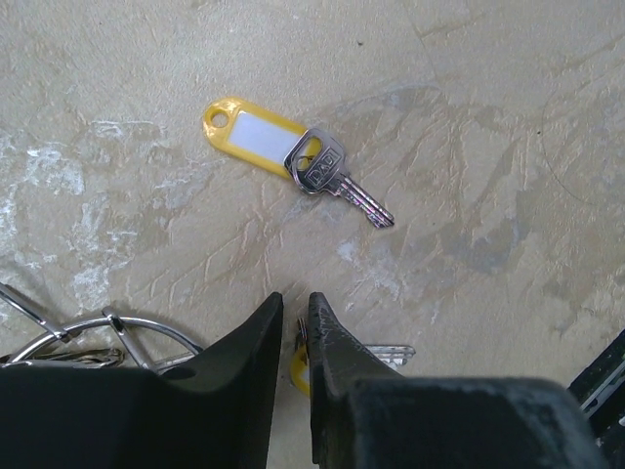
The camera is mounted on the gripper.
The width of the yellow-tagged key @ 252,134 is 0.8 in.
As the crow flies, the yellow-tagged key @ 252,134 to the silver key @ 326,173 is 1.3 in.
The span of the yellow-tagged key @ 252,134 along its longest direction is 1.4 in.
